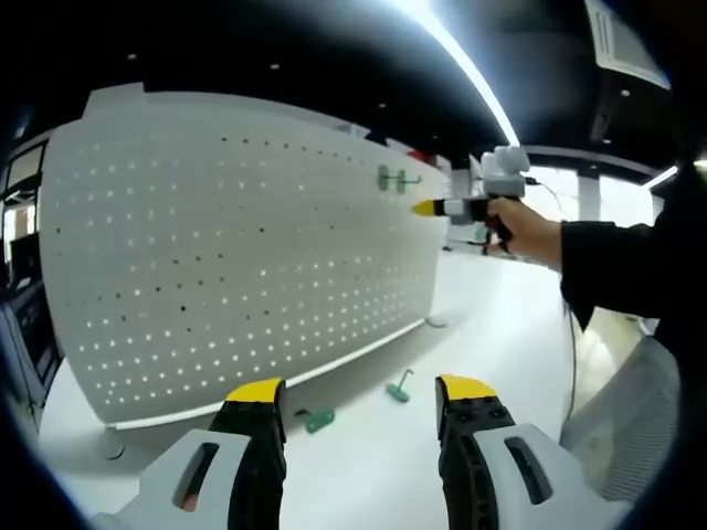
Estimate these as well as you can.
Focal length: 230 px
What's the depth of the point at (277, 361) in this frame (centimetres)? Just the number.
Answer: 29.8
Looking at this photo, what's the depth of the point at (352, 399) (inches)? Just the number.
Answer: 11.8
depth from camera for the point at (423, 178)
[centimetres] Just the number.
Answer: 45.5
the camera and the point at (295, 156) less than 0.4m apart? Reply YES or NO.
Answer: YES
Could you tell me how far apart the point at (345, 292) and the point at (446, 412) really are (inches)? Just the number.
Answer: 11.4
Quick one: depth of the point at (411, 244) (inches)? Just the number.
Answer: 18.2
